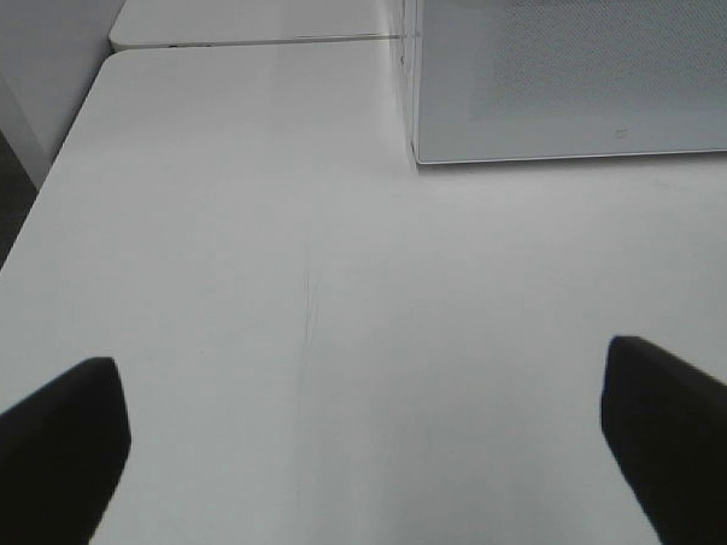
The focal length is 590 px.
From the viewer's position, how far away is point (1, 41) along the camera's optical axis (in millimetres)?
504

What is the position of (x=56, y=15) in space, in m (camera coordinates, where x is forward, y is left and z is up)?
(0.592, 0.308, 0.258)

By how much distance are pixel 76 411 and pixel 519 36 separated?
413 mm

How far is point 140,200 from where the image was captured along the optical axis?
533mm

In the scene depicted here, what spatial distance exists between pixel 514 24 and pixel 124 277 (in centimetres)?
35.4

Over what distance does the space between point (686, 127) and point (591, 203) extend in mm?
105

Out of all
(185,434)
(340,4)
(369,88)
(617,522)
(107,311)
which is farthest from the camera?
(340,4)

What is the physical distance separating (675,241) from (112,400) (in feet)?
1.51

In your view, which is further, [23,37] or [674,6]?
[23,37]

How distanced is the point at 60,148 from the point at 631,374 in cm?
62.3

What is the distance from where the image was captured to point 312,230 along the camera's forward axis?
1.634 ft

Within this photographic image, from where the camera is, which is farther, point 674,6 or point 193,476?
point 674,6

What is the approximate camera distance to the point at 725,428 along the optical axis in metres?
0.09

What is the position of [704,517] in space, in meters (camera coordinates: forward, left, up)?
(0.093, -0.052, -0.037)

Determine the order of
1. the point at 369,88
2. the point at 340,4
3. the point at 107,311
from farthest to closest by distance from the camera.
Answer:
1. the point at 340,4
2. the point at 369,88
3. the point at 107,311

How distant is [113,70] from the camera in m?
0.67

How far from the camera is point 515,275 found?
1.498 ft

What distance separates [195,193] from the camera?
1.754 ft

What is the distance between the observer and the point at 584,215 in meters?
0.49

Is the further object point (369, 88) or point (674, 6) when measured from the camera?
point (369, 88)

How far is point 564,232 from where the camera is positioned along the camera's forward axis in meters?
0.48

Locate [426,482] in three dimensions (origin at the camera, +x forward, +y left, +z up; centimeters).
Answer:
(36.2, -3.7, -12.5)

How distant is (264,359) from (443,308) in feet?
0.44
